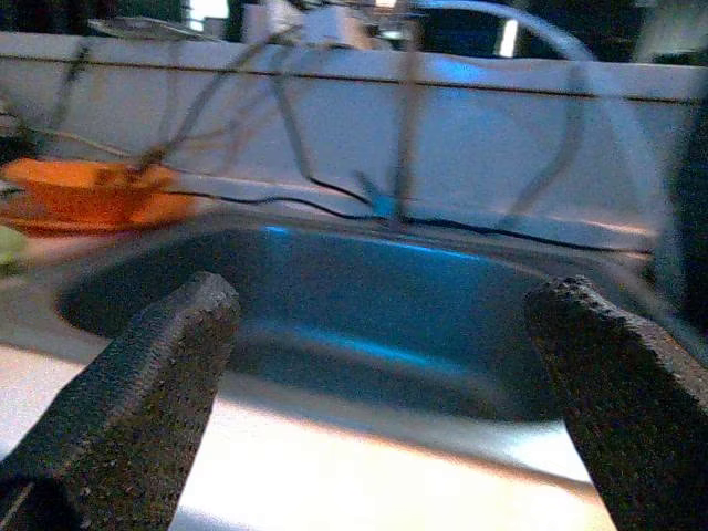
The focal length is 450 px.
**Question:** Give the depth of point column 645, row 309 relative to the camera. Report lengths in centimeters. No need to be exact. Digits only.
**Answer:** 41

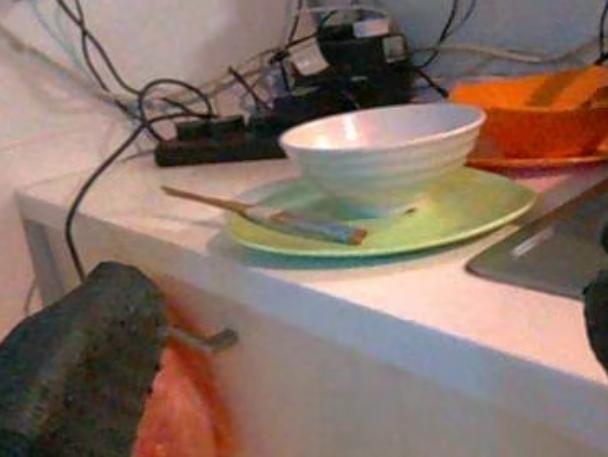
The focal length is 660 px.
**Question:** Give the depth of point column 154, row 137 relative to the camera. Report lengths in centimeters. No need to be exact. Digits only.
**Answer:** 94

